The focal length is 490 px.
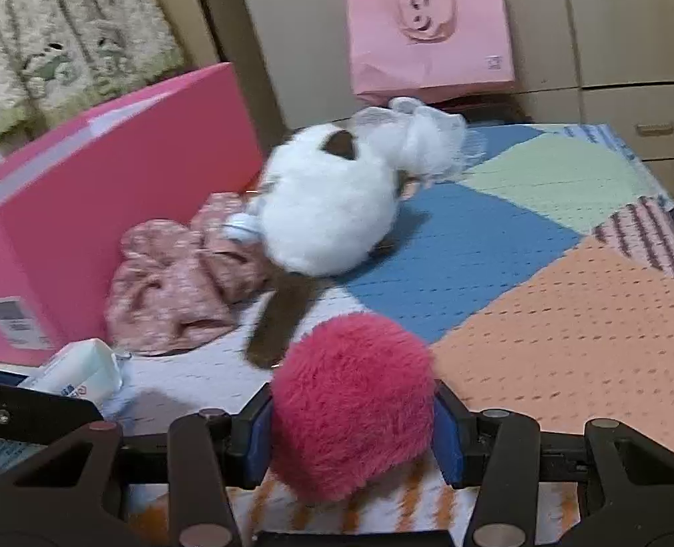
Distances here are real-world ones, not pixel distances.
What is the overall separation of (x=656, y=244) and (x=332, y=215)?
17.0 cm

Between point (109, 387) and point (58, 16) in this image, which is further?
point (58, 16)

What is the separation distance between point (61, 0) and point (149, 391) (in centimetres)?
113.3

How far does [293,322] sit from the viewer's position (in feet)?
0.799

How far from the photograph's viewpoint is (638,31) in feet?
2.728

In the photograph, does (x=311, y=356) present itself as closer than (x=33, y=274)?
Yes

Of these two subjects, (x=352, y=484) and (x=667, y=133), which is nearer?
(x=352, y=484)

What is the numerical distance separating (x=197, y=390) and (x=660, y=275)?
226mm

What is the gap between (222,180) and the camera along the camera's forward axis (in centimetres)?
40.5

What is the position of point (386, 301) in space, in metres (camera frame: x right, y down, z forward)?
(0.024, 0.014, 0.242)

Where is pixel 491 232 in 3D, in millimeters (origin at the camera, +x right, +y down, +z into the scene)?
(87, -23, 270)

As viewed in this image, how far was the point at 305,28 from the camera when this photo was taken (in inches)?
40.51

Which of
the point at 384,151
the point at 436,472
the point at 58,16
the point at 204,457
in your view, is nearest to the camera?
the point at 204,457

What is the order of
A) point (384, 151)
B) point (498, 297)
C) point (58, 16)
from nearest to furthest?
point (498, 297) < point (384, 151) < point (58, 16)

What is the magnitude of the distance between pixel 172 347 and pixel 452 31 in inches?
32.89

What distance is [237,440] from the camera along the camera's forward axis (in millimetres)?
104

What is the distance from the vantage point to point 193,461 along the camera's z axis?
81 mm

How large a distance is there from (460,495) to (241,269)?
17.1 cm

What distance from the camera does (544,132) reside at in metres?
0.387

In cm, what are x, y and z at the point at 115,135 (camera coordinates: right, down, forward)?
(-14.1, -8.8, 28.7)

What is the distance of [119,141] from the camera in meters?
0.289

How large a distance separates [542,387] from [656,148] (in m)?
1.093

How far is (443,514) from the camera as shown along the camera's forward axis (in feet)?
0.449
